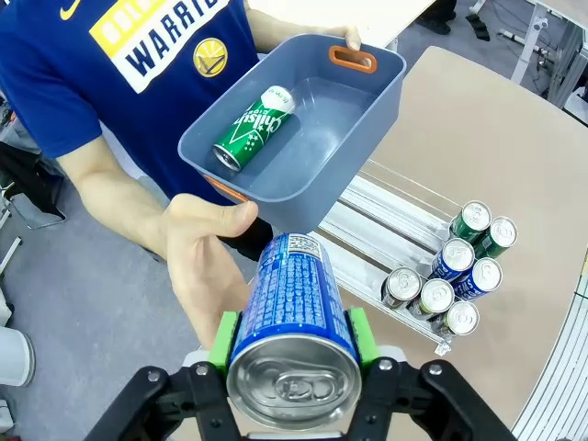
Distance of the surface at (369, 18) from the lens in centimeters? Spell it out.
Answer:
Ninety-two centimetres
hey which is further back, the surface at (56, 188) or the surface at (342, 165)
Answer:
The surface at (56, 188)
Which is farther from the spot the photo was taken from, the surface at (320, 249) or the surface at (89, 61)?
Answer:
The surface at (89, 61)
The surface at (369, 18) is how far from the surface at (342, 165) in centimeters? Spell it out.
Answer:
Eighty-one centimetres
